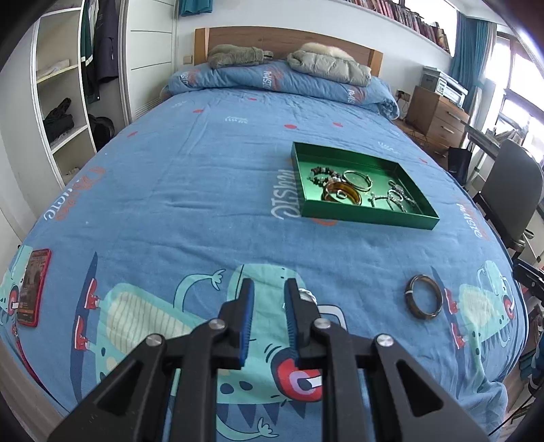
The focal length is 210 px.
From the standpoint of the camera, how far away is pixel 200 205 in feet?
1.079

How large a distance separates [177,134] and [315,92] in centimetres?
95.4

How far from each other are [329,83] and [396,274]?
126.5cm

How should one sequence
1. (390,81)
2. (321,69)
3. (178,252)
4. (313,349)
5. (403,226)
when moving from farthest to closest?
(390,81), (321,69), (403,226), (178,252), (313,349)

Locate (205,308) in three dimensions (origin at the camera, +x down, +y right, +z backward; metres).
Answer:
(0.092, -0.074, -0.222)

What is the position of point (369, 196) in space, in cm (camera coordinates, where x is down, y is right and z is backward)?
(-6.7, 20.4, -39.0)

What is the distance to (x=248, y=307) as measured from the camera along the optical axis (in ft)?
0.308

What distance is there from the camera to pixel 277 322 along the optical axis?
22.0cm

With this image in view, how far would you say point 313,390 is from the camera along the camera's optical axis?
16.0cm

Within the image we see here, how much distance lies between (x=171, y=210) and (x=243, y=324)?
292 millimetres

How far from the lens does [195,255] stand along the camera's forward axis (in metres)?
0.266

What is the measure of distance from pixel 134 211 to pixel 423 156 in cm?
106.7

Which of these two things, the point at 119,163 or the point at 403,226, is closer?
the point at 403,226

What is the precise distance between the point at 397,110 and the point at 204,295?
1630mm

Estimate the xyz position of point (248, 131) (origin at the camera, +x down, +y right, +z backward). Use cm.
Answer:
(-28.4, -6.1, -55.8)

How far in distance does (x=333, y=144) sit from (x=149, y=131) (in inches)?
23.65

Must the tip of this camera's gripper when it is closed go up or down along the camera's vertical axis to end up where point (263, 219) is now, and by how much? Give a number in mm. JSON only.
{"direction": "up", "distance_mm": 50}

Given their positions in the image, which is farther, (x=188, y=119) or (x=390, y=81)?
(x=390, y=81)

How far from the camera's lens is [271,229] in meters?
0.305

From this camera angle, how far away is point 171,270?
0.248 meters

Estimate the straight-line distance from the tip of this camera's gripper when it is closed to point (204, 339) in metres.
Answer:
0.068

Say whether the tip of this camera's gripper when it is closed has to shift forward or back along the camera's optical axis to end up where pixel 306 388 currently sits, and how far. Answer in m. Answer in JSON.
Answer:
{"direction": "forward", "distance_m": 0.032}

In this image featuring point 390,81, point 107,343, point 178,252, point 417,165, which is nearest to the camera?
point 107,343

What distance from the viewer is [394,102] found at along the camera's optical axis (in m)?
1.082

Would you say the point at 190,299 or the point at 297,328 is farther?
the point at 190,299

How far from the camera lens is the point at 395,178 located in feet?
1.539

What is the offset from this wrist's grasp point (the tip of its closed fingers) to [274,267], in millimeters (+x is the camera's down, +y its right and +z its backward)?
(15, 7, -135)
